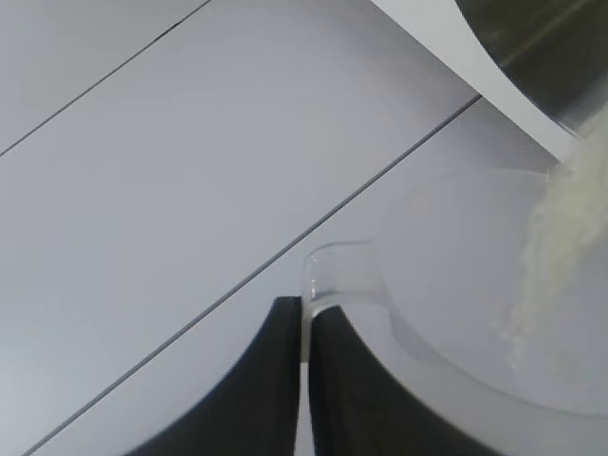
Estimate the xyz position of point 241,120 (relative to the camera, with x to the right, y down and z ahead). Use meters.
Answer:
(-0.073, -0.127, 0.581)

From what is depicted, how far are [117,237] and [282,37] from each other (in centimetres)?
31.2

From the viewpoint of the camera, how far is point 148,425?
48.2cm

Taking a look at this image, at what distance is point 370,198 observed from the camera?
1.750 ft

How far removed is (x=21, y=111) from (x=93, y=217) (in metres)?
0.19

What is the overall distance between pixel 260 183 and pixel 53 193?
0.24 meters

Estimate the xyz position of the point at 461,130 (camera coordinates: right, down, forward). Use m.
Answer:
(0.175, -0.109, 0.546)

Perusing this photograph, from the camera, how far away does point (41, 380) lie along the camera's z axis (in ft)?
1.68

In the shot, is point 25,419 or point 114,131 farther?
point 114,131

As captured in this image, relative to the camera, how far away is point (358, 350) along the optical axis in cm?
9.4

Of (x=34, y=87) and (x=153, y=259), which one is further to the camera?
(x=34, y=87)

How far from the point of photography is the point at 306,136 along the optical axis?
56.5cm

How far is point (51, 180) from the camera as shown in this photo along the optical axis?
58.5cm

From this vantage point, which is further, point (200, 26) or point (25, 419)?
point (200, 26)

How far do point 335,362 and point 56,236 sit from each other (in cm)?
55.0

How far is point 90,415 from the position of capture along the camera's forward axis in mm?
494

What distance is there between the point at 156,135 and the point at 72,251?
0.529 feet

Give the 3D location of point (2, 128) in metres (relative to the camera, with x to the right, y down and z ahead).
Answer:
(-0.374, -0.124, 0.620)

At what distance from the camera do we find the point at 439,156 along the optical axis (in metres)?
0.54

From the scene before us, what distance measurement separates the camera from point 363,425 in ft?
0.22

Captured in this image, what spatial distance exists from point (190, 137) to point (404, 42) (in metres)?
0.28
